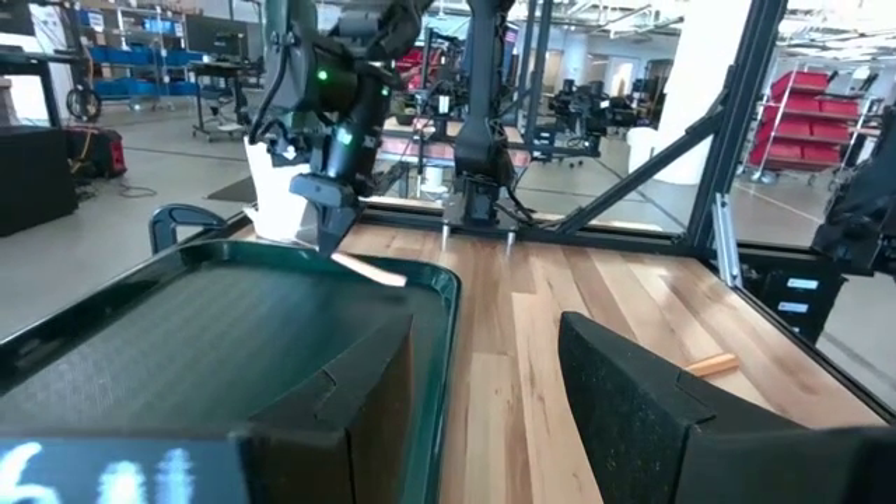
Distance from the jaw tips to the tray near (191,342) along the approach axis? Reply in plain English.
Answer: Roughly 26.2 centimeters.
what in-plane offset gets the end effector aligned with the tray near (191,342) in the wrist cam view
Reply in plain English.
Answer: The offset is 24.8 centimeters to the left and 15.9 centimeters down.
